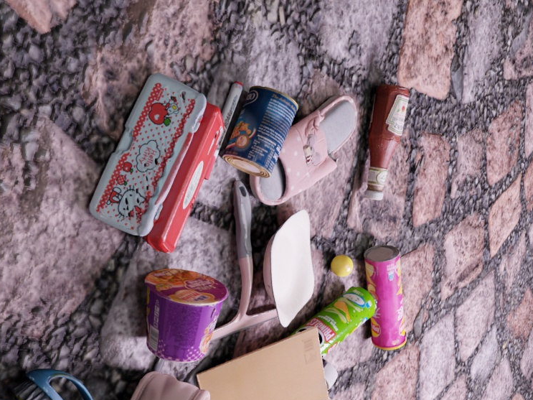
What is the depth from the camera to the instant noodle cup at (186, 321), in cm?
88.9
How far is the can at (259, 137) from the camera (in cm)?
94.0
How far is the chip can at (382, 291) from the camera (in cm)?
132.2
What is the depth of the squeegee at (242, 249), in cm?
100.2
